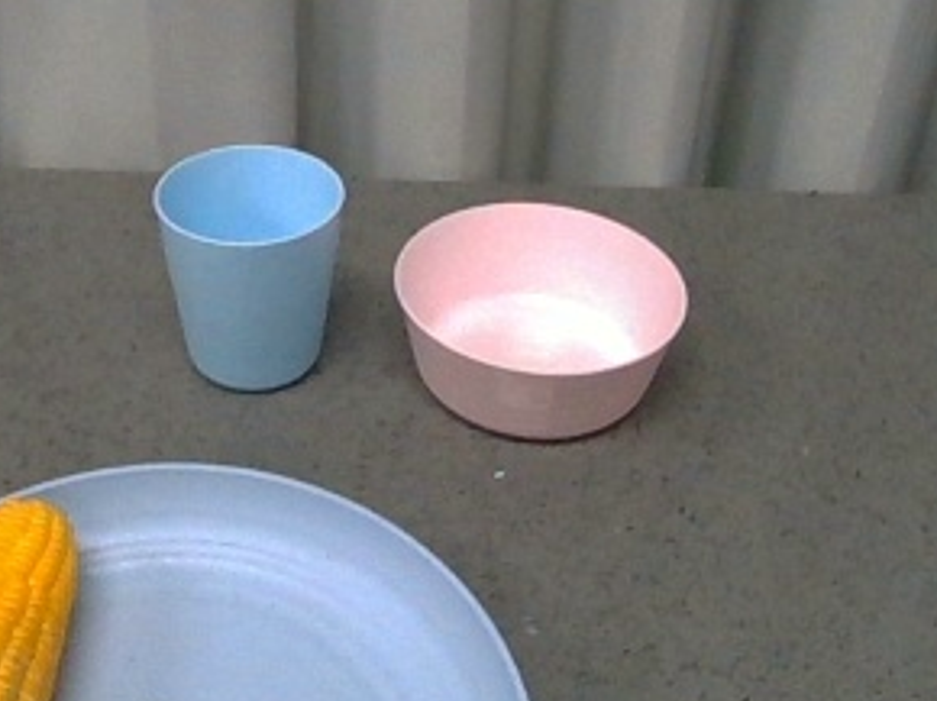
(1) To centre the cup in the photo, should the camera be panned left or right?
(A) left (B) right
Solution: A
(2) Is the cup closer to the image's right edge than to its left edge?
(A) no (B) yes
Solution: A
